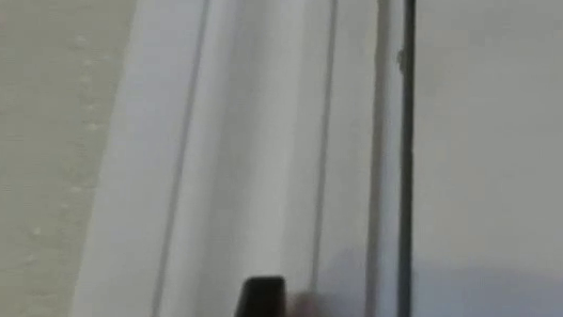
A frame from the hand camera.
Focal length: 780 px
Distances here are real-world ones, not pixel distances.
Distance from the spot at pixel (x=187, y=2) to the spot at pixel (x=412, y=196)? A rough figure will do. 0.08 m
what is distance of the spot at pixel (x=308, y=27) to the camera
A rough figure will do. 0.21 m
Give me the depth of the spot at pixel (x=412, y=196). A rough figure will do. 0.18 m
Give me the depth of the spot at pixel (x=113, y=80). A rough figure will do. 0.23 m
Taking depth into account, what's the distance between the spot at pixel (x=308, y=27) and the spot at pixel (x=548, y=9)? A rough figure will do. 0.06 m
What distance is the spot at pixel (x=187, y=2) from the camera at? A rough figure will do. 0.22 m
From this vantage point, how far off is the spot at pixel (x=76, y=196)? A rough figure will do. 0.21 m
